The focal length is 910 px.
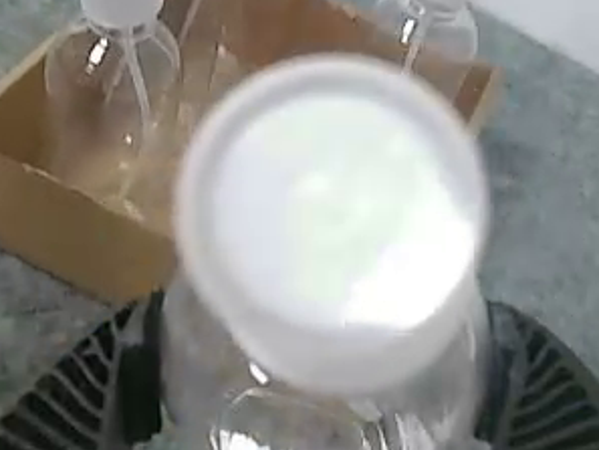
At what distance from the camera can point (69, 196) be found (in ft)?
0.902

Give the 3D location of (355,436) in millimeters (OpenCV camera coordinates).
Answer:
(7, 26, 116)

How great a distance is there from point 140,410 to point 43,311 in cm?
19.2

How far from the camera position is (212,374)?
117 mm

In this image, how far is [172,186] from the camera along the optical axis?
34.1 cm

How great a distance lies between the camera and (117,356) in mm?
113

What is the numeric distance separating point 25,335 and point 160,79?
9.4cm

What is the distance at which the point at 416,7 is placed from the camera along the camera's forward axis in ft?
0.968

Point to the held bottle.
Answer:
[331, 259]

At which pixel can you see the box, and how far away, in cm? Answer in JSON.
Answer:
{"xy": [39, 190], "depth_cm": 28.0}

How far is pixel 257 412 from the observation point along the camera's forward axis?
117 millimetres

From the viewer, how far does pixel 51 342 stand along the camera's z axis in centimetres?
29.5

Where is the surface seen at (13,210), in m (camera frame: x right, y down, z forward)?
(-0.092, -0.005, 0.294)

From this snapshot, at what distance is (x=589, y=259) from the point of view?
0.372 metres

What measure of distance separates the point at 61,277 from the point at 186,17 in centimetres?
9.9
